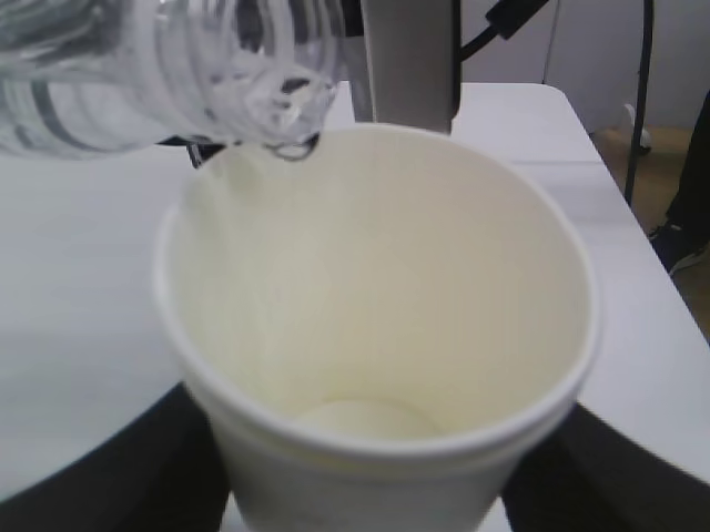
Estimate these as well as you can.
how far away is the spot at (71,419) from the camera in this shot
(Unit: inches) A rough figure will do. about 9 in
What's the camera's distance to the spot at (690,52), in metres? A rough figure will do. about 1.70 m
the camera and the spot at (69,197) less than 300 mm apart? no
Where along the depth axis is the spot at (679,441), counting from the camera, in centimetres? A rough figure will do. about 22 cm
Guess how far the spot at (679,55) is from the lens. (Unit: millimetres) about 1707 mm
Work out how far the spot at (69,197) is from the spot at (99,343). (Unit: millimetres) about 152 mm
